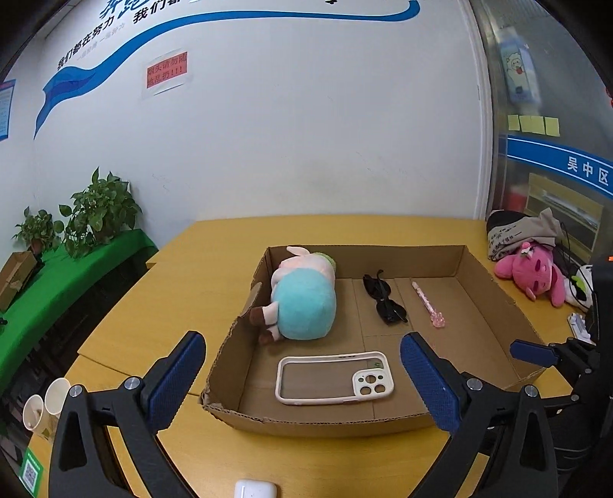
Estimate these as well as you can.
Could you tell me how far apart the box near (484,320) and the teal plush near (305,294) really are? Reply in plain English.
That's roughly 35.8 cm.
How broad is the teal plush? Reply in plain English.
Something like 8.3 cm.
